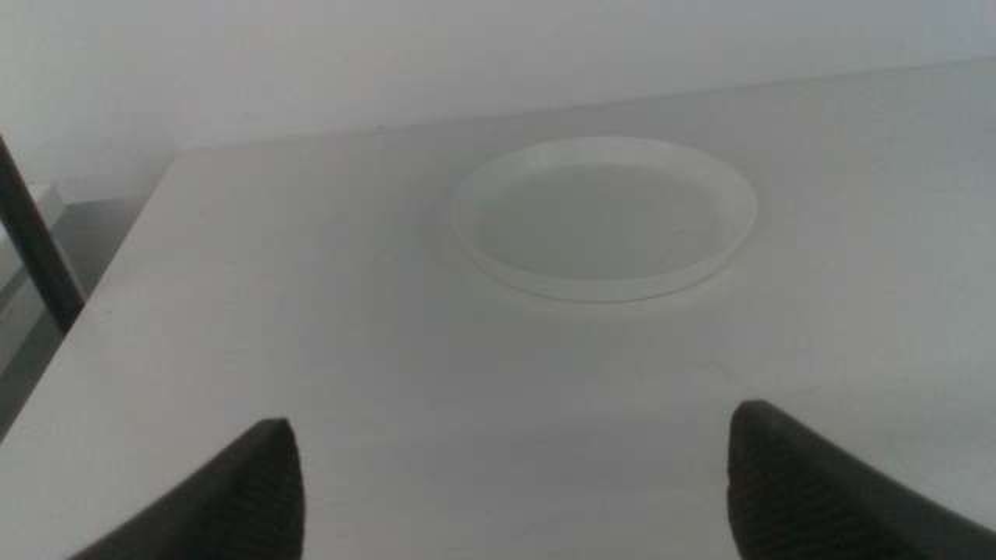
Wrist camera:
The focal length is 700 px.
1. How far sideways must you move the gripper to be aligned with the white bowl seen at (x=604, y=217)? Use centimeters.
right 6.5 cm
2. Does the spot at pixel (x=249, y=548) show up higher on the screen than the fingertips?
no
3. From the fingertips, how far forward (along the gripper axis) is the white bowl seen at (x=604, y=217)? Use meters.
0.336 m
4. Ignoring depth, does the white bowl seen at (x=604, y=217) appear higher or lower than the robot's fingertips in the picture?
higher
